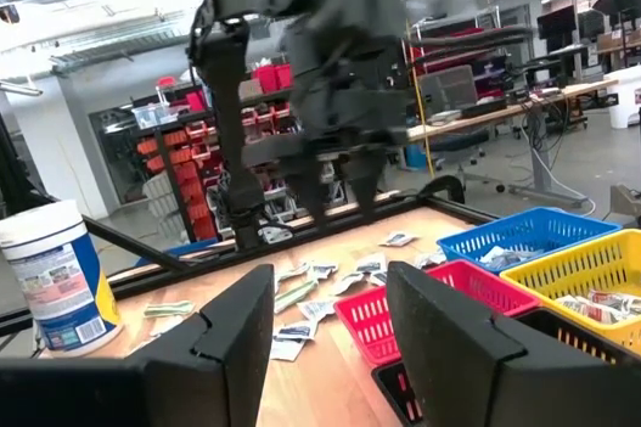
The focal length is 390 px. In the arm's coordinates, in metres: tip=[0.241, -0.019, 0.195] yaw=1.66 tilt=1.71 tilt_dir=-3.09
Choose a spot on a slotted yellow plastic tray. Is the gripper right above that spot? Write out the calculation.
Slotted yellow plastic tray: pixel (625, 262)
Going straight down, the gripper lands: below the picture
Gap right in the picture: about 0.287 m
Gap up in the picture: about 0.268 m
Picture right, in the arm's axes = (cos(yaw), sin(yaw)) = (cos(1.66), sin(1.66)) = (-0.089, 0.996)
Picture up, in the arm's axes = (-sin(yaw), cos(yaw)) = (-0.996, -0.089)
Move = gap right * picture right + gap up * picture up = 0.287 * (-0.089, 0.996) + 0.268 * (-0.996, -0.089) = (-0.292, 0.262) m
Target = tip + move = (0.241, -0.019) + (-0.292, 0.262) = (-0.051, 0.243) m
Length of the move = sqrt((-0.292)^2 + 0.262^2) = 0.392 m
Lined up (within 0.02 m)? 0.392 >= 0.02, so no
